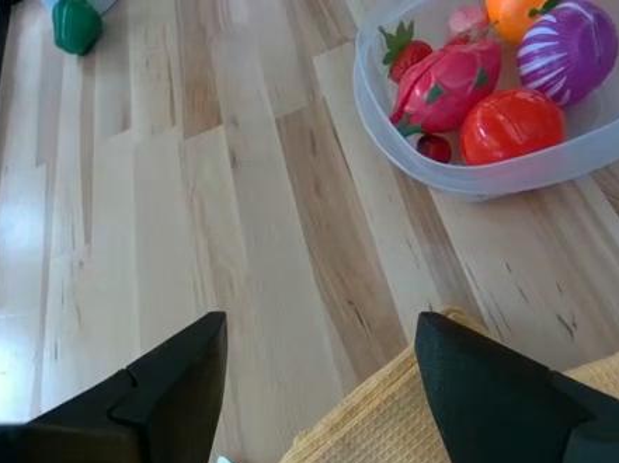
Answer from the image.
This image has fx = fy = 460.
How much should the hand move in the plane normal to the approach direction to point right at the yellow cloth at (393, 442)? 3.8 cm right, then 9.7 cm down
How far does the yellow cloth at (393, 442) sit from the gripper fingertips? 12.6 cm
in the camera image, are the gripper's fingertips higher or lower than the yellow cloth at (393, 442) higher
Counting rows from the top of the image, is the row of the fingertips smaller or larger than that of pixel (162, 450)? smaller
